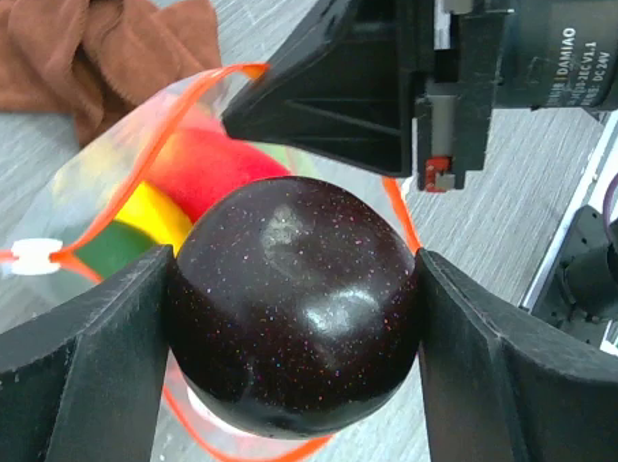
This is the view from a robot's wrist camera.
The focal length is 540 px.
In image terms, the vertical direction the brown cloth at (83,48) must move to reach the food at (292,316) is down.
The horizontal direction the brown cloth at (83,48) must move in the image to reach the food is right.
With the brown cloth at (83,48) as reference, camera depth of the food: closer.
